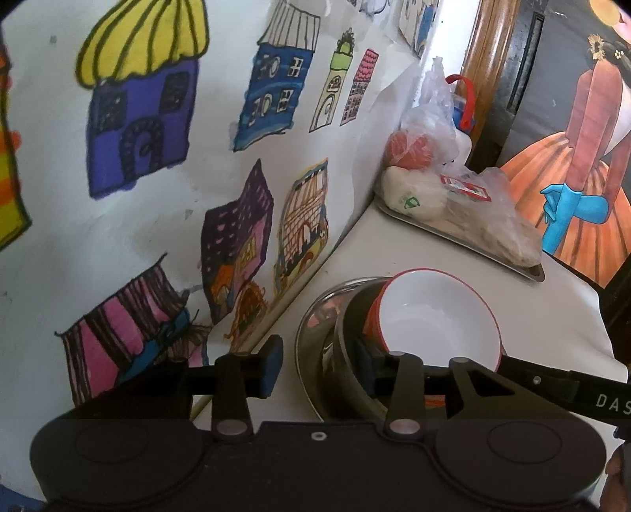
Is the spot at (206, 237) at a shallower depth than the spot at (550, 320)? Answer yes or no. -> Yes.
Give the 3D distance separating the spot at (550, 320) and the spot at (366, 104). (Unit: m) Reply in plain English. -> The estimated distance from the spot at (366, 104) to the spot at (550, 320) is 0.363 m.
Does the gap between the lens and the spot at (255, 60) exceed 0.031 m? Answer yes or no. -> Yes.
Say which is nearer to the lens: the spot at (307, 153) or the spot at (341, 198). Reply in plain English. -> Looking at the spot at (307, 153) and the spot at (341, 198), what sits nearer the lens is the spot at (307, 153).
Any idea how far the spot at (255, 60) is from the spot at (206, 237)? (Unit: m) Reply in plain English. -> The vector from the spot at (255, 60) to the spot at (206, 237) has a length of 0.064 m.
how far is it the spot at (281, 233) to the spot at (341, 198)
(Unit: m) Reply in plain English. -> Straight-line distance, the spot at (281, 233) to the spot at (341, 198): 0.102 m.
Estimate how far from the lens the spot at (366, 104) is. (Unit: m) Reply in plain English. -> The picture puts the spot at (366, 104) at a depth of 0.217 m.
